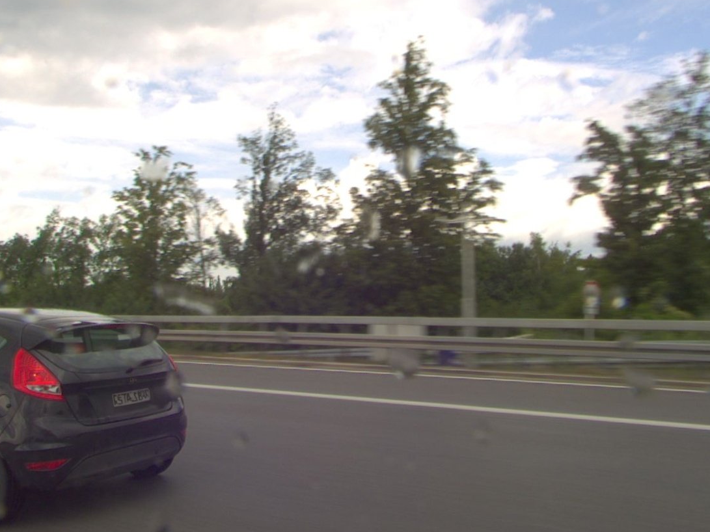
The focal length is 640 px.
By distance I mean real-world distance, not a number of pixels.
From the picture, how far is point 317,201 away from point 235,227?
269 inches

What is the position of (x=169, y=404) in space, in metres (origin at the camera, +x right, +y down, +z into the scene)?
(-1.10, 0.79, 3.69)

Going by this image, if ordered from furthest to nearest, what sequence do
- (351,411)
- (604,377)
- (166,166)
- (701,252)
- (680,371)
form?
(166,166) → (701,252) → (680,371) → (604,377) → (351,411)

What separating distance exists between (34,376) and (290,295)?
83.9ft

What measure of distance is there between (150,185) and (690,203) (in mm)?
29316

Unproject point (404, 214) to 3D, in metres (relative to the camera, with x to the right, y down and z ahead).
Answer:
(2.22, -2.25, 29.90)

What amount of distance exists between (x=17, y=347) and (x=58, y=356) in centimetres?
125

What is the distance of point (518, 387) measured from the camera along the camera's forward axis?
11810 millimetres

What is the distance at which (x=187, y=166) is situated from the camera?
4093 centimetres

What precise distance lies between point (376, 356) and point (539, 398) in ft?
22.7

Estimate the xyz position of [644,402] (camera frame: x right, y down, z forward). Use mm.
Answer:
(4461, 2034, 10148)

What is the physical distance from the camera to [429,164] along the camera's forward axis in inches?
1170

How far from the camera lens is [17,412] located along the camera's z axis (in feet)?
13.0

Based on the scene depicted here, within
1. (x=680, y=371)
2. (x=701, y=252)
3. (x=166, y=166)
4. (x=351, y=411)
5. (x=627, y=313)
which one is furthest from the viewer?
(x=166, y=166)

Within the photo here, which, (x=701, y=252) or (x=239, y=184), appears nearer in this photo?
(x=701, y=252)

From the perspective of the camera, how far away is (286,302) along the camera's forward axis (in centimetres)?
2999

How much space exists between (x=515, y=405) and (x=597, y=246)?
2071cm

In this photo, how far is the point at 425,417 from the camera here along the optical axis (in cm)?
858

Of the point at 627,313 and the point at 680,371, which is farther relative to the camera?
the point at 627,313

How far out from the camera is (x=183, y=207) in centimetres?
3990

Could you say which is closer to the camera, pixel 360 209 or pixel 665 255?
pixel 665 255

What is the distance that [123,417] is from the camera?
356 cm

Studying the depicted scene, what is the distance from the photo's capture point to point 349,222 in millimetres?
30571
